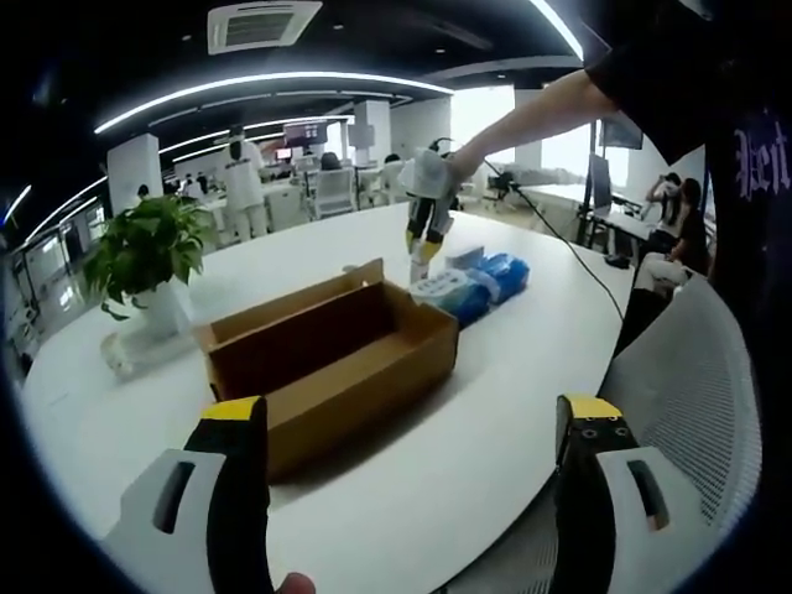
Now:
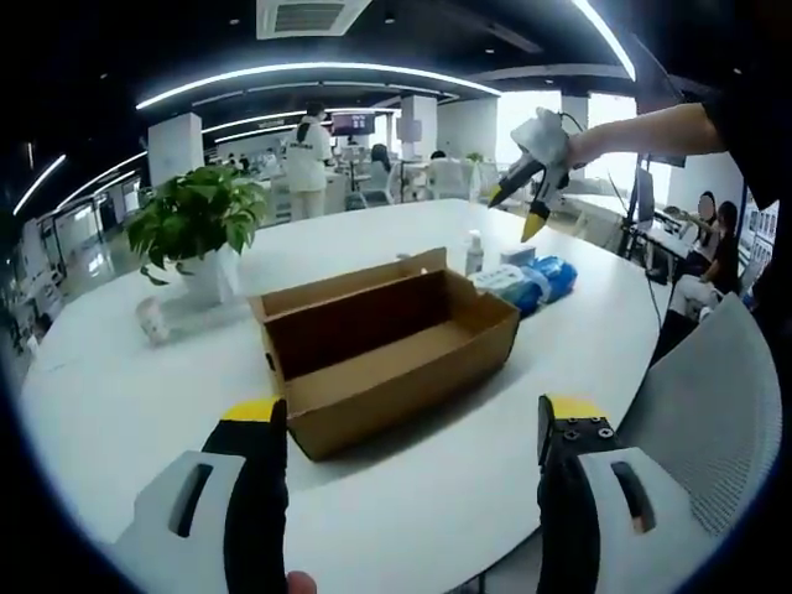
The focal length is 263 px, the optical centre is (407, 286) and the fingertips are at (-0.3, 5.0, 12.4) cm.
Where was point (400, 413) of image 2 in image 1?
[345, 431]
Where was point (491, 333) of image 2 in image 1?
[432, 343]
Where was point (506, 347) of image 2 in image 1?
[451, 354]
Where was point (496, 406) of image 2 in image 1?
[448, 414]
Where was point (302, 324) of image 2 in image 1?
[248, 350]
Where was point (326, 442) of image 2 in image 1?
[276, 465]
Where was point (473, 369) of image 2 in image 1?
[418, 379]
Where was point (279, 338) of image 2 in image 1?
[223, 367]
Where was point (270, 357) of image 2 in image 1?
[215, 387]
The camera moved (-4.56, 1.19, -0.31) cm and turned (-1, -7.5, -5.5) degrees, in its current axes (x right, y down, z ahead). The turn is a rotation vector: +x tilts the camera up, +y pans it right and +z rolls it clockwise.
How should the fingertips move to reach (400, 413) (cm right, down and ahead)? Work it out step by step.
Match in image 1: (345, 431)
Lens distortion: too large to triangulate
Estimated depth ≈ 25.3 cm
Right of the camera ≈ -0.7 cm
Down from the camera ≈ 13.4 cm
From the fingertips = (right, down, depth) - fingertips = (-0.7, 13.4, 25.3) - (-0.3, 5.0, 12.4) = (-0.4, 8.4, 12.9) cm
Between the fingers? no
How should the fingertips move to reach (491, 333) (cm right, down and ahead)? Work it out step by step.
Match in image 1: (432, 343)
Lens distortion: too large to triangulate
Estimated depth ≈ 28.1 cm
Right of the camera ≈ 9.5 cm
Down from the camera ≈ 5.2 cm
From the fingertips = (right, down, depth) - fingertips = (9.5, 5.2, 28.1) - (-0.3, 5.0, 12.4) = (9.8, 0.2, 15.7) cm
Between the fingers? no
